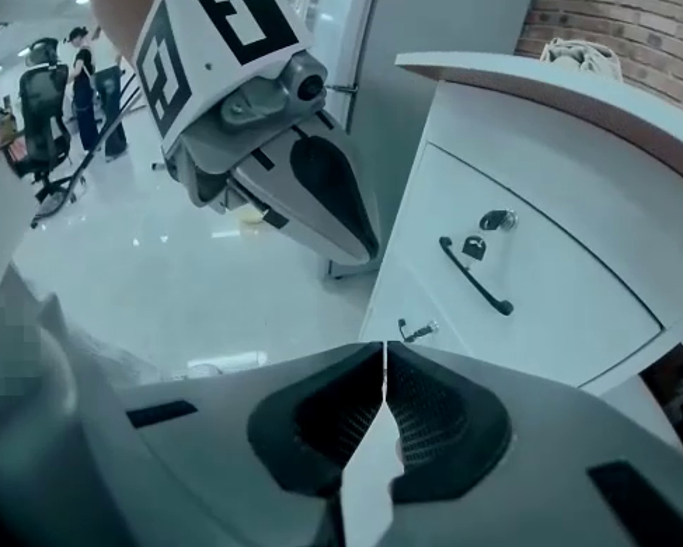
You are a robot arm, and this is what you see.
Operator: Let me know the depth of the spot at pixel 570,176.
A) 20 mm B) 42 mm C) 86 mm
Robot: C
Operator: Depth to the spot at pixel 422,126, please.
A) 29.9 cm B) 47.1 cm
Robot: B
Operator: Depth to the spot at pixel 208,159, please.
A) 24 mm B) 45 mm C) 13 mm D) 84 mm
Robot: D
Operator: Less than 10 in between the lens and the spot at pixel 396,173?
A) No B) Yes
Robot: A
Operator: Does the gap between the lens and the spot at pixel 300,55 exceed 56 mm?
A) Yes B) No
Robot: A
